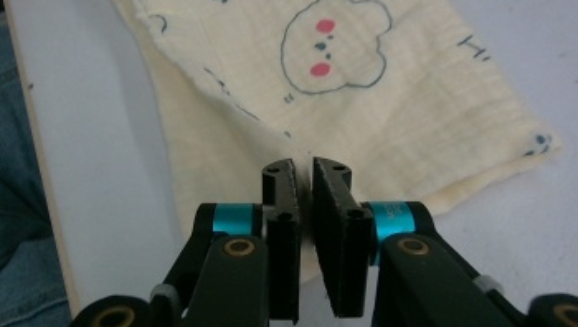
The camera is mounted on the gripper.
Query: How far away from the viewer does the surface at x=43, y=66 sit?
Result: About 0.18m.
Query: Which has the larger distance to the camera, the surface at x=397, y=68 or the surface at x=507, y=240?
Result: The surface at x=397, y=68 is the farther one.
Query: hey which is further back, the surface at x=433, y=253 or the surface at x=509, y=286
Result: It's the surface at x=509, y=286.
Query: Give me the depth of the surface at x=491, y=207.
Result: 0.13m.
